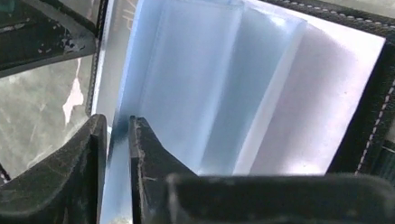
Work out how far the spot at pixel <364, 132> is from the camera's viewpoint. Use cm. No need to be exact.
15 centimetres
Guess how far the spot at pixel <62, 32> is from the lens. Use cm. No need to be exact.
20 centimetres
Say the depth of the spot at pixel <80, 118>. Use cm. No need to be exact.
26 centimetres
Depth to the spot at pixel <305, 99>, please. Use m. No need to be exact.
0.17 metres
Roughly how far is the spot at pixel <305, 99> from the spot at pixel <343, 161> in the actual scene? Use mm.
28 millimetres
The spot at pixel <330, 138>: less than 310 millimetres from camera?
Yes
